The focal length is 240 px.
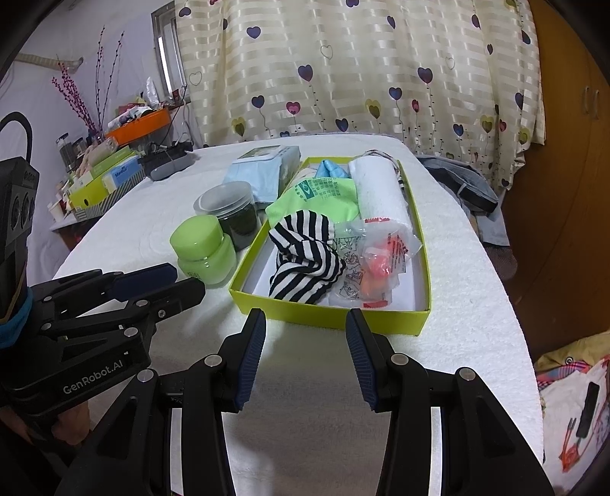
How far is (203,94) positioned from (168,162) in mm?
296

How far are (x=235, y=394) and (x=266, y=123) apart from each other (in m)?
0.823

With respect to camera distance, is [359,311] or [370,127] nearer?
[359,311]

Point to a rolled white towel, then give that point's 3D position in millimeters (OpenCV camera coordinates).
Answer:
(381,191), at (69, -56, 192)

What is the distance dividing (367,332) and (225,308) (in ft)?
0.481

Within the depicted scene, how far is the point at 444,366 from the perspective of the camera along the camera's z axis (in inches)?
5.27

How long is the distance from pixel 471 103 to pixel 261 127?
2.574 ft

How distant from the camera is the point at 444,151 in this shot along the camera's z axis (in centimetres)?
73.6

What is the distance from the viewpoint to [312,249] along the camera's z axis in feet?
0.523

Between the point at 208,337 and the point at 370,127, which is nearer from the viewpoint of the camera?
the point at 208,337

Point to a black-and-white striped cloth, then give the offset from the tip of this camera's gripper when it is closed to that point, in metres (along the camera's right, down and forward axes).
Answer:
[305, 263], offset (0.000, -0.031, 0.030)

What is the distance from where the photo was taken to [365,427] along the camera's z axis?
4.58 inches

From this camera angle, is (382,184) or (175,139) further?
(175,139)

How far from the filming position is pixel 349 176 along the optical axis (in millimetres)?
232

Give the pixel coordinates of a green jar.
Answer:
[202, 248]

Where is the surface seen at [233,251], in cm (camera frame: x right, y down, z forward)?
(-7.1, -0.5, 23.2)

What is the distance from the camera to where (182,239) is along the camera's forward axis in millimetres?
193

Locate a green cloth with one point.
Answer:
(324, 195)

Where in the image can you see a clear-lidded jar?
(229, 206)

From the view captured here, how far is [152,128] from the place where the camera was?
2.228 ft

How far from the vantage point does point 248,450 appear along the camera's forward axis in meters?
0.111

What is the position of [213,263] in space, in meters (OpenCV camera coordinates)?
(-0.082, 0.007, 0.204)

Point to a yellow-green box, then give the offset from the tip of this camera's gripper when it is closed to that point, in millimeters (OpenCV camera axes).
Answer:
(328, 315), offset (16, 5, 30)
